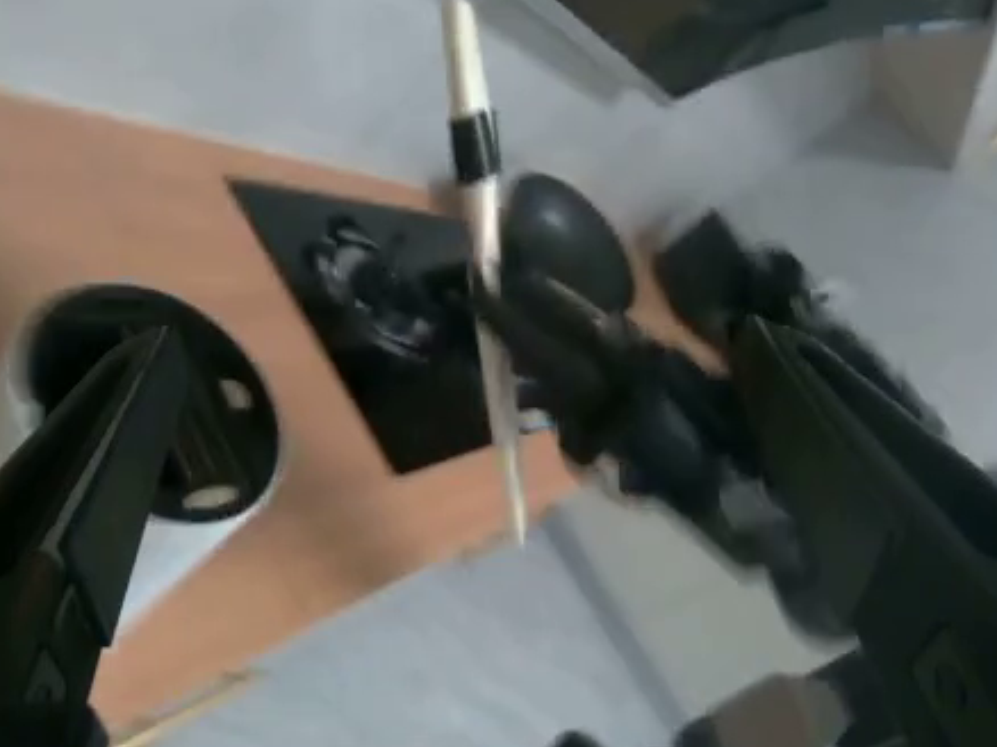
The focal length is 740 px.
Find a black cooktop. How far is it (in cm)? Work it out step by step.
Pixel: (372, 258)
Endpoints: (341, 198), (484, 444)
Size in the image = sqrt((484 - 341)^2 + (444 - 198)^2) = 285 px
Real size ≈ 39.5 cm
Distance from the camera = focal length * real size / size in the image = 740 * 39.5 / 285 = 102.6 cm
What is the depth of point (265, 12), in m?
0.765
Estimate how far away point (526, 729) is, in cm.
186.9
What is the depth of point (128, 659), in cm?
45.9
